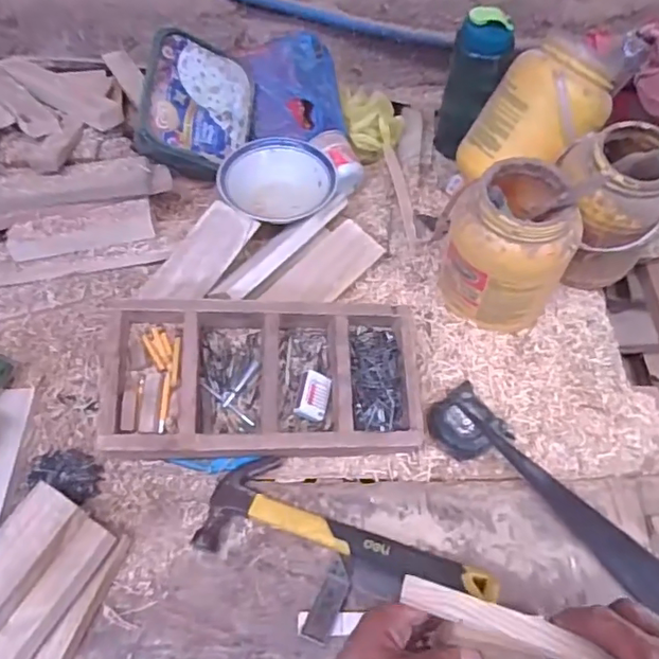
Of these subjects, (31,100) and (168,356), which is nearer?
(168,356)

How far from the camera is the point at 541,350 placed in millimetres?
826

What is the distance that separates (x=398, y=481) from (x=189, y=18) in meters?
0.869

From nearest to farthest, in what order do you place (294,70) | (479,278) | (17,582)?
(17,582) → (479,278) → (294,70)

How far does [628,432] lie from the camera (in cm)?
77.9

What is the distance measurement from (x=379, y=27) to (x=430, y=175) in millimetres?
287

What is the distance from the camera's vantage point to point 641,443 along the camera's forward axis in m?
0.771

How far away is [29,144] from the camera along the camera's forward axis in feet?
2.927

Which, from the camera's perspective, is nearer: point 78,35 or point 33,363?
point 33,363

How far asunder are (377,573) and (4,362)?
54.5cm

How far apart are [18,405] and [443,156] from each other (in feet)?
2.529

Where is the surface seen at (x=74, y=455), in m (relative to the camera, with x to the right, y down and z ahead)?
(-0.314, 0.155, 0.726)

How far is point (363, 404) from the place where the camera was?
728 millimetres

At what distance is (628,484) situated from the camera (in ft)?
2.341

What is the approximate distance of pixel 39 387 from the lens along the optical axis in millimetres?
784

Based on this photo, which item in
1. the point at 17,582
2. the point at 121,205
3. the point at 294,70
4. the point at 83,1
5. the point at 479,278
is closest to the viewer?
the point at 17,582

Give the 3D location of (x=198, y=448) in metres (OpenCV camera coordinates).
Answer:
(-0.143, 0.131, 0.646)

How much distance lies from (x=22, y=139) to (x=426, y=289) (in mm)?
645

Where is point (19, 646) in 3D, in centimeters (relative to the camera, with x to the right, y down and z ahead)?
(-30.7, 31.4, 58.3)

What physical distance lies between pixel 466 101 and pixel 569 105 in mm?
172

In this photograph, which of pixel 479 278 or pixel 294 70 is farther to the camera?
pixel 294 70

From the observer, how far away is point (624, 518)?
2.269 feet

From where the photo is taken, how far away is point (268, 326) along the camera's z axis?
71.6 centimetres
